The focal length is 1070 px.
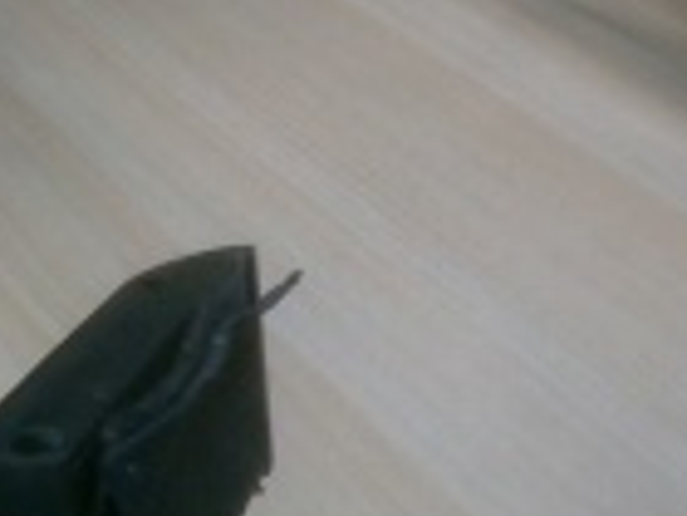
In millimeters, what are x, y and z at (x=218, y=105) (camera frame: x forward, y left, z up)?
(289, 31, 40)

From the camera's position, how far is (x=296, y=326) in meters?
0.239

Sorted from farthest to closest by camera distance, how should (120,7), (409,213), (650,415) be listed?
(120,7) > (409,213) > (650,415)

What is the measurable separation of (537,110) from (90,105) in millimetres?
122

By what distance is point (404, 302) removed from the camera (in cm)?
23.5

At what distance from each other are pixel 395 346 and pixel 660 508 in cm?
6.6

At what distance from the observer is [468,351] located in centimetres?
22.3

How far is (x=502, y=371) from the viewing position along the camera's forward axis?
218mm

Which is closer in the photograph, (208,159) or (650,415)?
(650,415)

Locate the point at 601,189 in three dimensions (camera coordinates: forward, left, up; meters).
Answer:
(0.239, -0.059, 0.016)

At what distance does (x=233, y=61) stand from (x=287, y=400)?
11.0 centimetres

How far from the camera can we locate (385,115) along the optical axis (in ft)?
0.889

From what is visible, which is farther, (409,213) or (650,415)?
(409,213)

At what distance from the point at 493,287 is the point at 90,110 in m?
0.130

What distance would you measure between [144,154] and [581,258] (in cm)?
11.9

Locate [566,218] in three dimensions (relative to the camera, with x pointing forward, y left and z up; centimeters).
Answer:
(23.6, -5.1, 0.9)

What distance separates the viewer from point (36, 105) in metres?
0.308

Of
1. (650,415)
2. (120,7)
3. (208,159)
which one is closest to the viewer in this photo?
(650,415)

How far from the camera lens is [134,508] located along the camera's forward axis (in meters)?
0.073

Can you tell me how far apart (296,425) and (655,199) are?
0.092 meters

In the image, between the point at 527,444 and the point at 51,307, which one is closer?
the point at 527,444

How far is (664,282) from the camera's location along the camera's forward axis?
0.219 metres

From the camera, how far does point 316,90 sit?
0.283 meters
